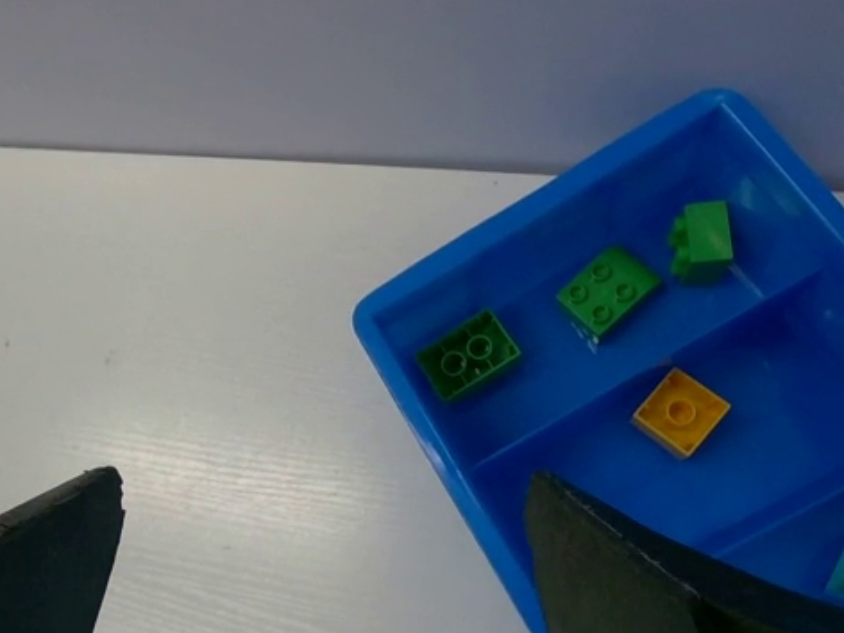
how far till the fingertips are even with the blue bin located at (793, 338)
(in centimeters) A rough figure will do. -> Looks like 17 centimeters.
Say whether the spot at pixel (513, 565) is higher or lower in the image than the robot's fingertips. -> The spot at pixel (513, 565) is lower in the image.
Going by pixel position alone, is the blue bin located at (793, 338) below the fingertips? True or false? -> False.
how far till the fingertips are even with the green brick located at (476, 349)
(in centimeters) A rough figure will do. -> Looks like 18 centimeters.
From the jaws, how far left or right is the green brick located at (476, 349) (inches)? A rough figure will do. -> Something like 3 inches right.
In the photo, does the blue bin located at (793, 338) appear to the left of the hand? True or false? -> false
